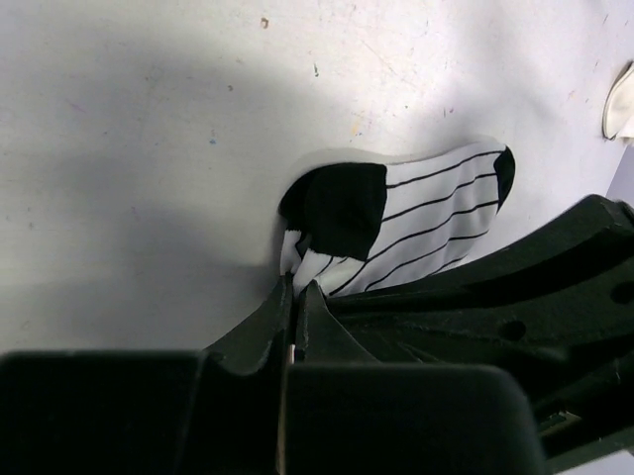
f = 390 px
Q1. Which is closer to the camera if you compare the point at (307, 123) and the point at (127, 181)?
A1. Weighing the point at (307, 123) against the point at (127, 181) for camera distance, the nearer is the point at (127, 181).

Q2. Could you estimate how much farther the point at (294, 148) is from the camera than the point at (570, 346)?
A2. The distance from the camera to the point at (294, 148) exceeds that to the point at (570, 346) by 33 millimetres.

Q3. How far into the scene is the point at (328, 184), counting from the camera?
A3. From the look of it, the point at (328, 184) is 153 millimetres from the camera.

